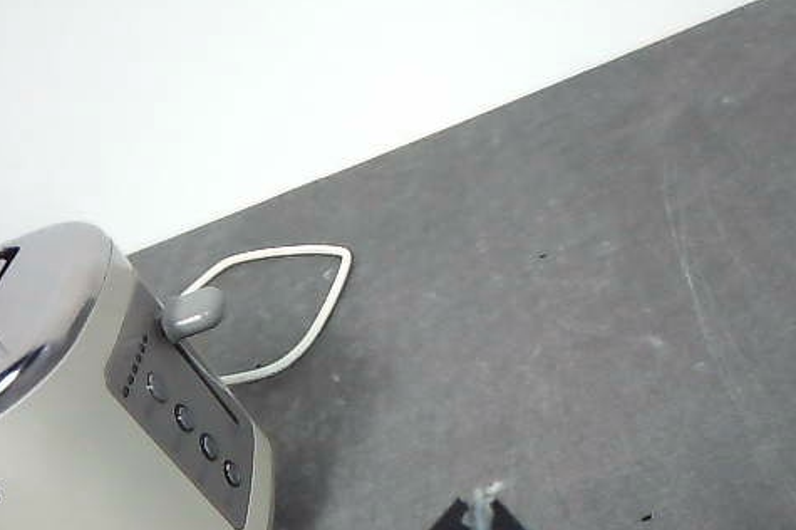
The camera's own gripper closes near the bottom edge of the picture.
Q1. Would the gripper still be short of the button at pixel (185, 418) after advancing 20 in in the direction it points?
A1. nope

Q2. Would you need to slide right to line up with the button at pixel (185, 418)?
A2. nope

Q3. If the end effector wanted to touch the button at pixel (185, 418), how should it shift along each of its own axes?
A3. left: 5.5 in, down: 3.0 in and forward: 8.0 in

